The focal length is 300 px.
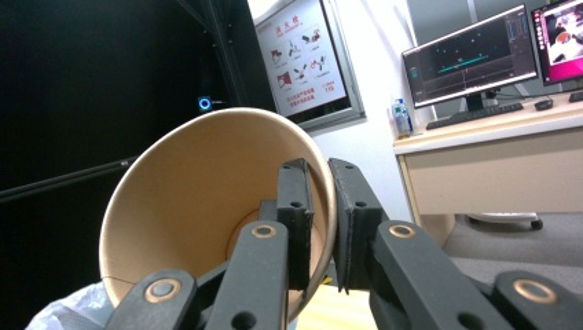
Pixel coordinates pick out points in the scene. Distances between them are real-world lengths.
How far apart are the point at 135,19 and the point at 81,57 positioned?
1.094 feet

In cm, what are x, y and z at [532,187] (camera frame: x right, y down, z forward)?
(103.5, 9.4, 126.1)

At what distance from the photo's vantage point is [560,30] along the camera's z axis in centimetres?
133.5

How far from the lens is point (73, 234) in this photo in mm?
1197

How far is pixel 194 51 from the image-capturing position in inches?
65.28

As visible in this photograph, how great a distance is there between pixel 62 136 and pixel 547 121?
1.919 m

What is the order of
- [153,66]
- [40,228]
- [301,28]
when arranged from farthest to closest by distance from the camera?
[301,28], [153,66], [40,228]

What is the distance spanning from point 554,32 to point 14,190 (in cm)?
232.4

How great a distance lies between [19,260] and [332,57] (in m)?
1.618

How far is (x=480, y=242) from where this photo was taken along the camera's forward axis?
176.6 cm

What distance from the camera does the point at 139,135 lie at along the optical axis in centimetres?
141.3

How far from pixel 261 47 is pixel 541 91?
5.394 ft

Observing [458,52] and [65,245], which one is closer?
[65,245]

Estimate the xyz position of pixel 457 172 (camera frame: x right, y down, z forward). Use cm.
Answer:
(80.5, 3.3, 143.1)

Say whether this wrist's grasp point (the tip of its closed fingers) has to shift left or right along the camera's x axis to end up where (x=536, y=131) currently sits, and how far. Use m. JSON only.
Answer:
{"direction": "right", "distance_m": 0.971}

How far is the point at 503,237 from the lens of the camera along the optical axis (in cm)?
174.3

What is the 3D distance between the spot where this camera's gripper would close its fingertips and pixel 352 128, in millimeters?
1629

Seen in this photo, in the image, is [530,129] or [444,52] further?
[444,52]

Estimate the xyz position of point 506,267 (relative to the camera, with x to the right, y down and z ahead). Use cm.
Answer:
(109.1, 51.3, 149.0)

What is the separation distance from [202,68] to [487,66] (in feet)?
5.022

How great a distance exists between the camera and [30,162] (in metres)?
1.115

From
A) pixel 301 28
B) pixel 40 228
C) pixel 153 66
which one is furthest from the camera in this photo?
pixel 301 28

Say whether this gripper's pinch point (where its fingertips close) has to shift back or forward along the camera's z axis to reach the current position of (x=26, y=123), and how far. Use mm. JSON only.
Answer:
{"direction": "forward", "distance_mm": 1008}

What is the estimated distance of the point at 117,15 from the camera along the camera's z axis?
1387 mm

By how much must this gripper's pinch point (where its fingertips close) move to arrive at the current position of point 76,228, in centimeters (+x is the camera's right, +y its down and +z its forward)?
(-88.0, 25.0, 109.4)

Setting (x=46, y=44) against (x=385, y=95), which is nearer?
(x=46, y=44)

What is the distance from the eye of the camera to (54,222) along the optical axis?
1.155 meters
